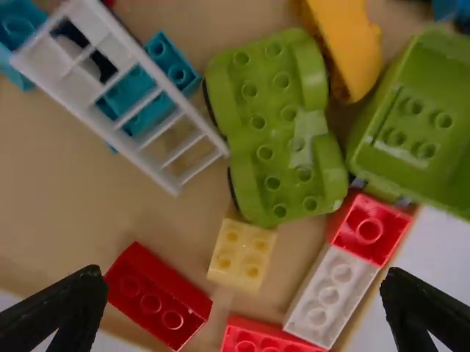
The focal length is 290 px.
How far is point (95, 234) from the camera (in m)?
0.195
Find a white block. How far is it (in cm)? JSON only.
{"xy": [321, 297], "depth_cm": 17.4}
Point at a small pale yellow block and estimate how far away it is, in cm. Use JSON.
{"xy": [242, 254], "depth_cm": 16.7}
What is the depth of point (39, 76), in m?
0.124
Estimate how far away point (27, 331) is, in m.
0.062
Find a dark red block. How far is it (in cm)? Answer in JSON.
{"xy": [158, 297], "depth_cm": 17.2}
